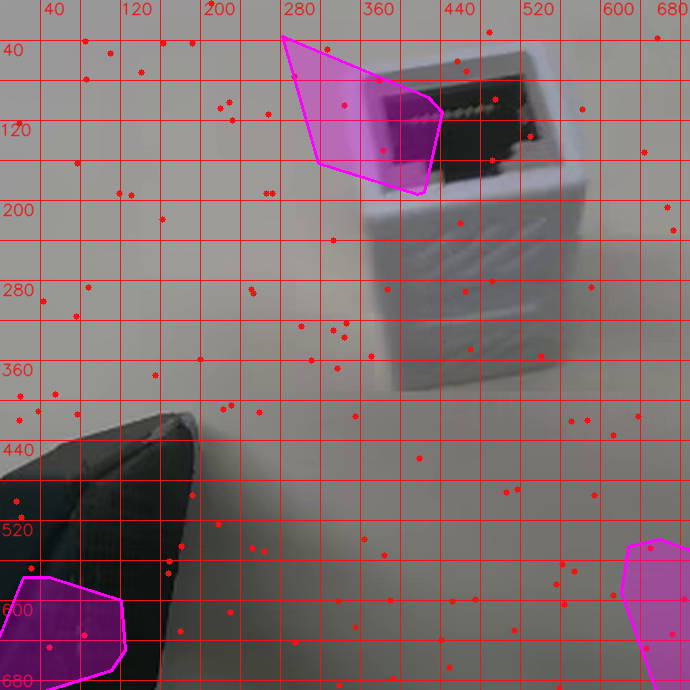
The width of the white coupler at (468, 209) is 1.9 centimetres.
